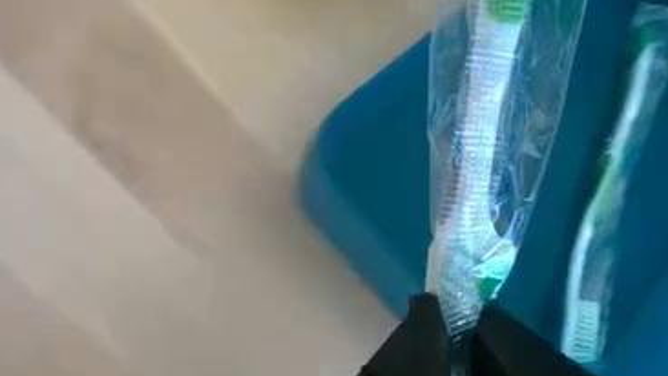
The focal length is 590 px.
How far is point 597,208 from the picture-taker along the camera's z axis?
0.894ft

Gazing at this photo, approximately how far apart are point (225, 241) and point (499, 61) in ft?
0.481

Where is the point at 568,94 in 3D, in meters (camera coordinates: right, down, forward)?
(0.118, -0.047, 0.289)

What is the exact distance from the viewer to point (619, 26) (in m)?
0.304

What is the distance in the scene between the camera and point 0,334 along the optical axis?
0.672ft

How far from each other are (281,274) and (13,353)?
0.093 metres

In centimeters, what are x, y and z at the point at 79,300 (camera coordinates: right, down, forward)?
(-8.7, 3.9, 21.3)

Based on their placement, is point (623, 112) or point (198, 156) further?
point (623, 112)

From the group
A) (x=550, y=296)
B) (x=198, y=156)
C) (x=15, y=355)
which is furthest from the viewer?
(x=550, y=296)

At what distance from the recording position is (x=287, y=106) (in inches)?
9.78

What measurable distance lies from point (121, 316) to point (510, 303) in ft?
0.532

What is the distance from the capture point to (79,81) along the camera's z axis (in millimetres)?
226

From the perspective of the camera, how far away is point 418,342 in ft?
0.268

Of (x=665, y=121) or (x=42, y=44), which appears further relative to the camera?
(x=665, y=121)

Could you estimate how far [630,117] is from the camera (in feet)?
0.939

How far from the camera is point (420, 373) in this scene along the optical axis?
7.2cm

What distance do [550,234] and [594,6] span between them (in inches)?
4.89

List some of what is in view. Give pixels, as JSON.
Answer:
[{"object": "wrapper", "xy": [490, 115]}]
